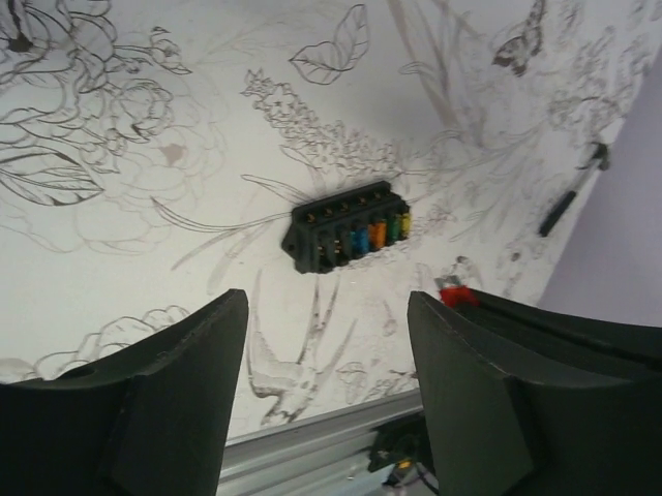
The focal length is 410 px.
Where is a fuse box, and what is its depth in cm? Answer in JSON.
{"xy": [334, 229], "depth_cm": 28.7}
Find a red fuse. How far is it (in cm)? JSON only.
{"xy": [456, 295], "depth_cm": 20.7}
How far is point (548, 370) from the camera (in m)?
0.07
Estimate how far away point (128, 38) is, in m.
0.19
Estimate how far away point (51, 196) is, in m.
0.20
